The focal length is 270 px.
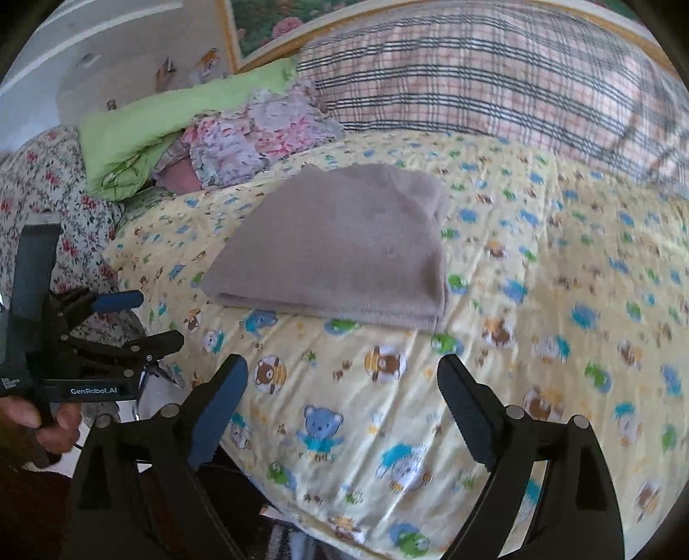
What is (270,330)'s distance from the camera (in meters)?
0.218

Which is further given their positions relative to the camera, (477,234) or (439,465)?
(477,234)

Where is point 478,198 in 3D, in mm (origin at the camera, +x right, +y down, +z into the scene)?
(202, -129, 344)

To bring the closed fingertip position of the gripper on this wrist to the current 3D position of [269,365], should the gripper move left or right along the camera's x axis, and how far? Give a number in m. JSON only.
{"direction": "left", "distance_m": 0.057}

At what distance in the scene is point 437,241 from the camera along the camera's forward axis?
0.210m

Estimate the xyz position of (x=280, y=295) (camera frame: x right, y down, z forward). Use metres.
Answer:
(-0.051, 0.008, 0.213)

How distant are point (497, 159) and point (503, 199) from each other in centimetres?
13.9

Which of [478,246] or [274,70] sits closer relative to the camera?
[478,246]

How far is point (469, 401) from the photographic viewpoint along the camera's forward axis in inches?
3.09

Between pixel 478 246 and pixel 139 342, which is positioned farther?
pixel 478 246

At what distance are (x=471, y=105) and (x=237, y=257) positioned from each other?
583 mm

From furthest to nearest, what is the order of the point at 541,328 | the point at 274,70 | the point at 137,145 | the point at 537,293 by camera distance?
the point at 274,70 > the point at 137,145 > the point at 537,293 > the point at 541,328

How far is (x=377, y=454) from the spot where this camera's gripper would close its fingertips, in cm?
7.0

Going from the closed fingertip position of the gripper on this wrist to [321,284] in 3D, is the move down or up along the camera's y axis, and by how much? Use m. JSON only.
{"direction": "up", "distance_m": 0.038}

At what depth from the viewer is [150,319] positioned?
29.6cm

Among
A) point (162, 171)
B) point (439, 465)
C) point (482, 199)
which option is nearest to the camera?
point (439, 465)

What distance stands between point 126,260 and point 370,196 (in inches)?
19.00

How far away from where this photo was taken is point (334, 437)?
15.0cm

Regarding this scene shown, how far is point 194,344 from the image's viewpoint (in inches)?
9.25

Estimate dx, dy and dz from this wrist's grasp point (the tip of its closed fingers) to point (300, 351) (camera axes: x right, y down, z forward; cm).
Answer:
(-3.3, 1.4, 6.7)

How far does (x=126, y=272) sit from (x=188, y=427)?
1.623 ft

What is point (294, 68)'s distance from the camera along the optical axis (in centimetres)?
63.0

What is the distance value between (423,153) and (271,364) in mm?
485

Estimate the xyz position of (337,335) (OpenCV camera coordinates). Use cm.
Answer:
(-0.4, 3.9, 20.1)

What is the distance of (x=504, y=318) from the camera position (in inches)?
7.62

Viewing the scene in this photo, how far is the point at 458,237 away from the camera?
0.283 metres

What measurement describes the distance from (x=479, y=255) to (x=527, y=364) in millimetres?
139
